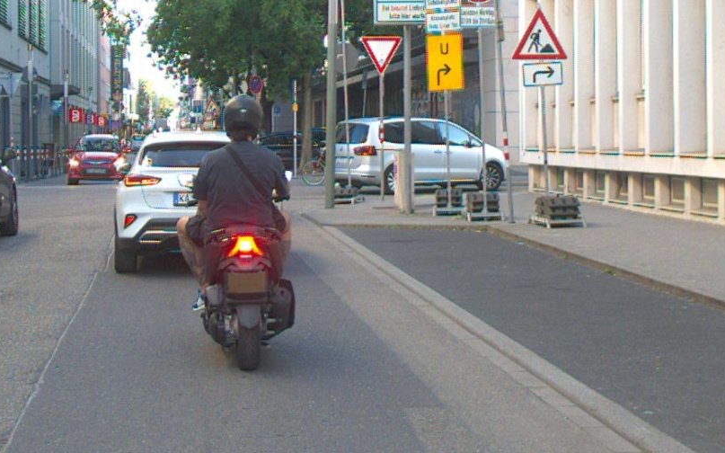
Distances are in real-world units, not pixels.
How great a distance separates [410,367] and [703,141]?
40.0 feet

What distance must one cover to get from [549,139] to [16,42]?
36799 mm

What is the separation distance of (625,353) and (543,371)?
0.77 meters

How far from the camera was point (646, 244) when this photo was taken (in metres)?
17.4

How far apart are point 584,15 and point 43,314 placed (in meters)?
15.9

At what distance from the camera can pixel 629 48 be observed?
76.7ft

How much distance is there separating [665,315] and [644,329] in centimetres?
72

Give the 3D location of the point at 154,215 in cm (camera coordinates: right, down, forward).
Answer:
(-215, -11, 1491)

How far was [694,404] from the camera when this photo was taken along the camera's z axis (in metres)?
8.33

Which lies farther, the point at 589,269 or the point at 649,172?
the point at 649,172

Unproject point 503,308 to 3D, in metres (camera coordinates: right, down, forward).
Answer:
(1.23, 0.68, 12.82)

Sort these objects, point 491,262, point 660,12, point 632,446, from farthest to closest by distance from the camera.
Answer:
point 660,12 → point 491,262 → point 632,446

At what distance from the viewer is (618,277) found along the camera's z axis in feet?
49.1

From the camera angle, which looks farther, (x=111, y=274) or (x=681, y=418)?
(x=111, y=274)

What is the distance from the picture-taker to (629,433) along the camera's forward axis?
7.84m

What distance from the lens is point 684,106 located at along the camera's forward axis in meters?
20.9

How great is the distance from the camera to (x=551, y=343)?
35.0ft

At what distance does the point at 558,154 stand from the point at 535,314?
1542 cm

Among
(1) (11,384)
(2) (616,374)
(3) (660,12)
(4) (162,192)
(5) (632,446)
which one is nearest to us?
(5) (632,446)

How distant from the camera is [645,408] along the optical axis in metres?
8.25

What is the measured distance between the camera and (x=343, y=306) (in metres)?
12.9

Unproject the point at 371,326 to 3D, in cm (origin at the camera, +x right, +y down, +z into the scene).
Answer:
(7, 76, 1180)

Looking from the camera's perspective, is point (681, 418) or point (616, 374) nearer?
point (681, 418)
